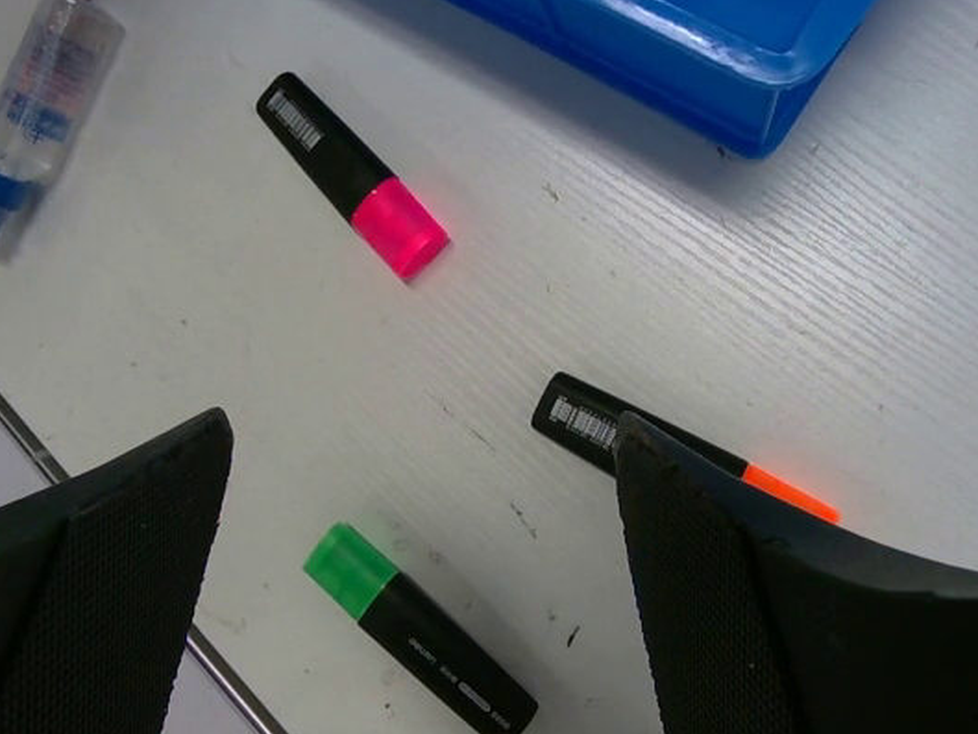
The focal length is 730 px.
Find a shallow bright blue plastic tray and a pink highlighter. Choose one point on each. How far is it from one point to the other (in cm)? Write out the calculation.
Shallow bright blue plastic tray: at (712, 4), depth ≈ 25.7 cm
Pink highlighter: at (374, 202), depth ≈ 28.5 cm
Difference across the image ≈ 14.0 cm
Depth difference = 28.5 − 25.7 = 2.8 cm
Straight-line distance = √(difference across the image² + depth difference²) = √(14.0² + 2.8²) = 14.3 cm
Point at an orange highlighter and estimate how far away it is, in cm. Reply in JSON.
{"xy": [575, 415], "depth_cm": 26.1}
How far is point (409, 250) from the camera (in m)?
0.282
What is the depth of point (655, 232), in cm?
26.4
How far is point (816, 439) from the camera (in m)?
0.245
